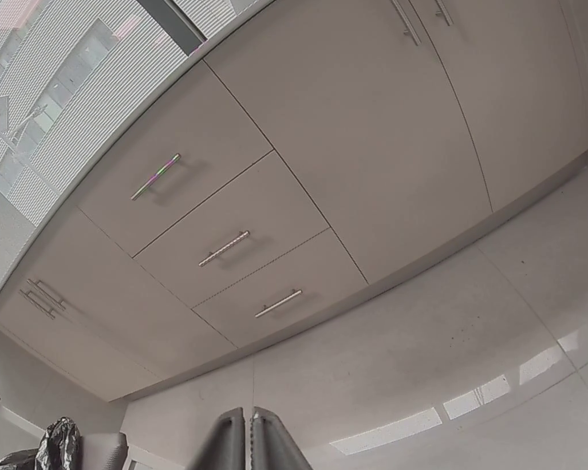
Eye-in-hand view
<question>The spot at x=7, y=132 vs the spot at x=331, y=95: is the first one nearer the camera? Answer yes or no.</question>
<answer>no</answer>
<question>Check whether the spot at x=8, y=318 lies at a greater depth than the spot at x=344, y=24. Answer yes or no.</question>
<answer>yes</answer>
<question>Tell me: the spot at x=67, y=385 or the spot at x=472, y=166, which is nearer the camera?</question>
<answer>the spot at x=472, y=166</answer>
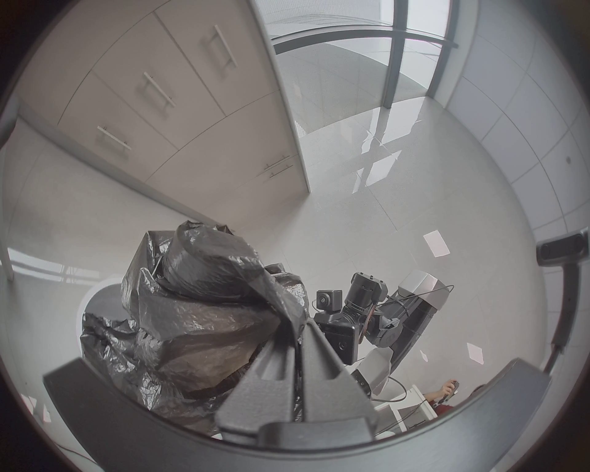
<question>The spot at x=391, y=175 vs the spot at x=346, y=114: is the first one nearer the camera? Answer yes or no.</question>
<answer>yes</answer>
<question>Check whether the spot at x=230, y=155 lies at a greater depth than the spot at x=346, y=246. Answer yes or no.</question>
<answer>no</answer>
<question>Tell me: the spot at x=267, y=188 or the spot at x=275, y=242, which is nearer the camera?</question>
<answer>the spot at x=267, y=188</answer>
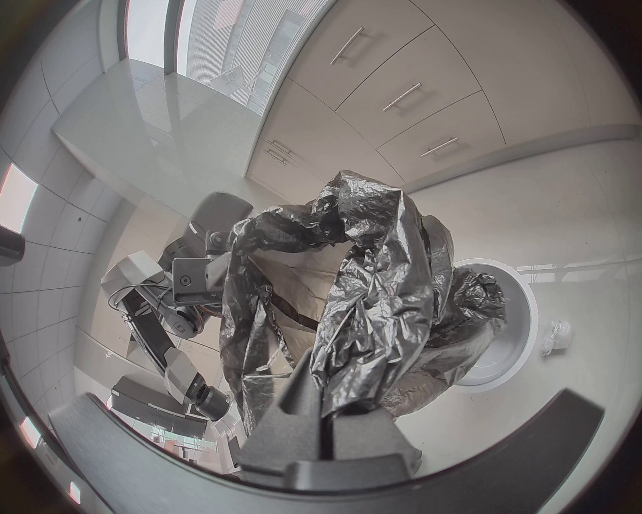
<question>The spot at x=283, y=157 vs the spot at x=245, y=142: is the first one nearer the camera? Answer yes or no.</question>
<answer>yes</answer>
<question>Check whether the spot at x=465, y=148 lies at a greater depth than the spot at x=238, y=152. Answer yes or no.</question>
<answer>no</answer>
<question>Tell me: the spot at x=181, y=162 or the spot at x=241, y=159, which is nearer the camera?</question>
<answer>the spot at x=181, y=162</answer>
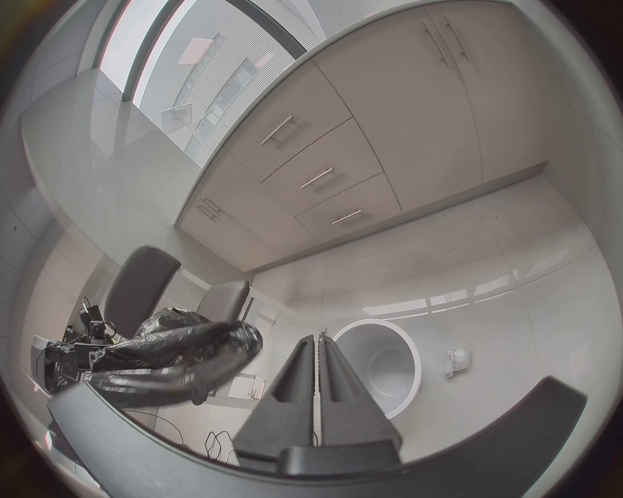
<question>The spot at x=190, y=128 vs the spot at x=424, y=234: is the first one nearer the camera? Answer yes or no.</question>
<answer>no</answer>
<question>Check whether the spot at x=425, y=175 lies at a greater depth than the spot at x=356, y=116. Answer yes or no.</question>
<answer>yes</answer>
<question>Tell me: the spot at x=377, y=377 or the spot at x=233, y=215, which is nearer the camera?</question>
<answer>the spot at x=377, y=377</answer>
